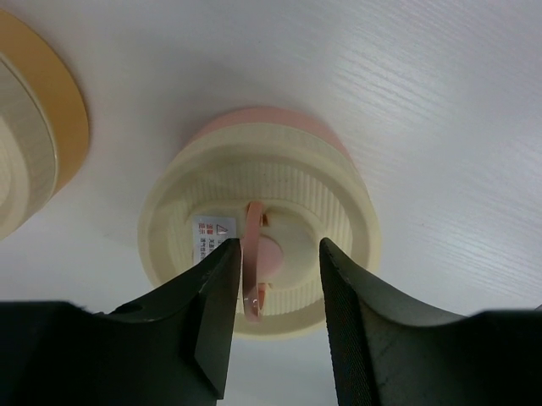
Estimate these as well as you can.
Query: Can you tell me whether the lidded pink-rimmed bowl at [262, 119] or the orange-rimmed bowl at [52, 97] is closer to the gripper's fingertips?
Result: the lidded pink-rimmed bowl
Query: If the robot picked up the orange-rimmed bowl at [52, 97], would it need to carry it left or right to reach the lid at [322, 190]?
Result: right
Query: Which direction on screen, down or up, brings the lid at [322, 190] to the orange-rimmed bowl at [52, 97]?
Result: up
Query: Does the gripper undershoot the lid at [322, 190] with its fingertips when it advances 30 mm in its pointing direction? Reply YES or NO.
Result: NO
